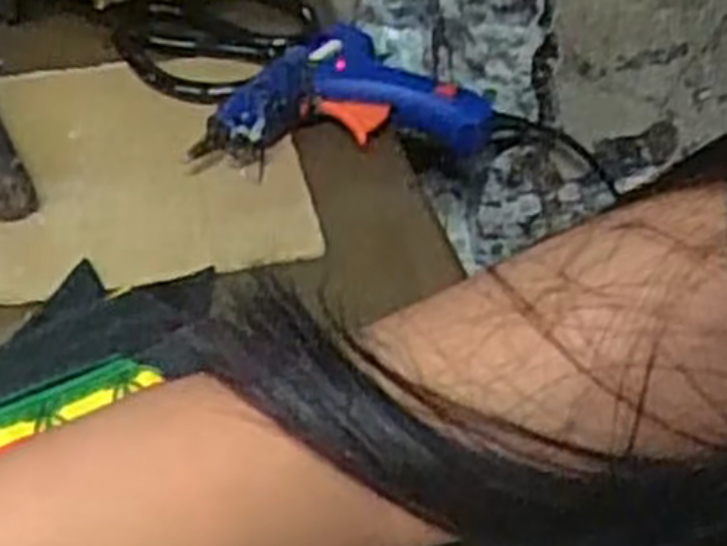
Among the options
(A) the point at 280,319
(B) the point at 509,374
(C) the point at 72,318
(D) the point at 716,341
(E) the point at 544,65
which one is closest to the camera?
(D) the point at 716,341

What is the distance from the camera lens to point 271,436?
31.8 cm

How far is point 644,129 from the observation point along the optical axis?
1.877 feet

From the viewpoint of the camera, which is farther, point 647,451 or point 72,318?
point 72,318

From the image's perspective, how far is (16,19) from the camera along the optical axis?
1.996ft

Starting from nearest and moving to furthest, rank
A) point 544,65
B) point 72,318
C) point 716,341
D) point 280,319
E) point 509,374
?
point 716,341
point 509,374
point 280,319
point 72,318
point 544,65

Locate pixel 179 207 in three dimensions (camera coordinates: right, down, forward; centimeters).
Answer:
(-8.5, -3.0, 50.8)

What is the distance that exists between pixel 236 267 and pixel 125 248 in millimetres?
51

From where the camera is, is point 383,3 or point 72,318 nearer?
point 72,318

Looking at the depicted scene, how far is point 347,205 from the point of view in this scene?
510 millimetres

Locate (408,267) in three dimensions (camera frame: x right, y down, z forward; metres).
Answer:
(0.019, -0.003, 0.483)

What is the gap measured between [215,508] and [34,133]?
28.3 cm

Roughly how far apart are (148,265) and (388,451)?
19.7cm

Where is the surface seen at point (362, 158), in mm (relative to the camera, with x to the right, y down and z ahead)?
(-1, -54, 528)

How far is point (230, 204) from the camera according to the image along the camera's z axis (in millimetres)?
509

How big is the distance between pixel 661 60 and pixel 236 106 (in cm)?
20.6

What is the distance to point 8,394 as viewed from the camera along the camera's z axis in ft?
1.395

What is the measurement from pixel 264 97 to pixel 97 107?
9.4 cm

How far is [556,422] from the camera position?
29.3cm

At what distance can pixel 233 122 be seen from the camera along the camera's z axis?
1.678ft

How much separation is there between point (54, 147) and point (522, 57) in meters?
0.229

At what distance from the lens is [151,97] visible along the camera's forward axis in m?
0.560

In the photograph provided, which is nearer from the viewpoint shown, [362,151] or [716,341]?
[716,341]
